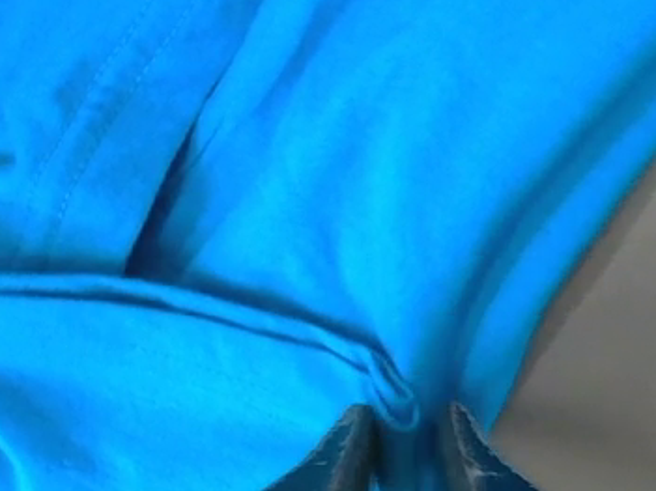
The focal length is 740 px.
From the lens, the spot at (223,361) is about 6.3in away.
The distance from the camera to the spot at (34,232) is 7.1in.
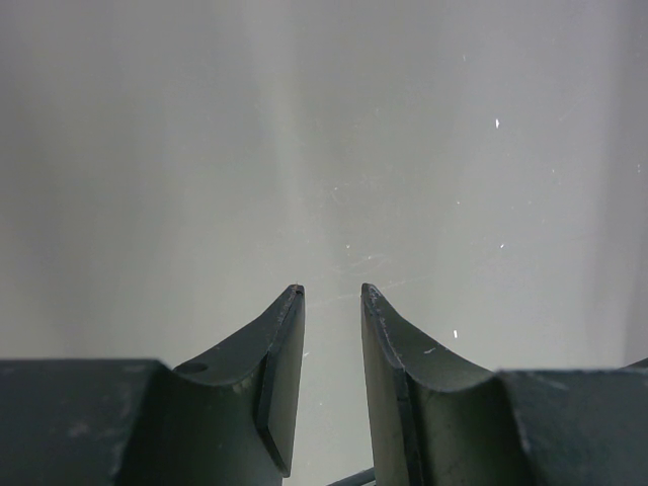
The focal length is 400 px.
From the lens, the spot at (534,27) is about 11.9in away.
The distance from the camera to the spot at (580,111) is 13.4in.
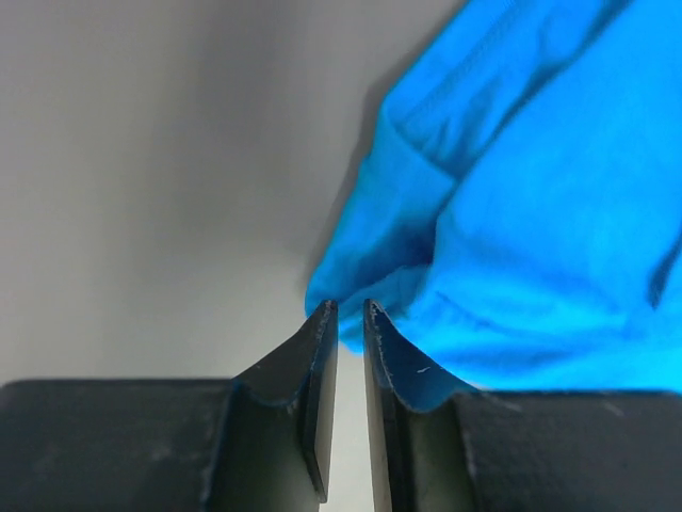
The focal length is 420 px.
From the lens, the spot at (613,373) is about 8.5in away.
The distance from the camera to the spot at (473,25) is 5.2in.
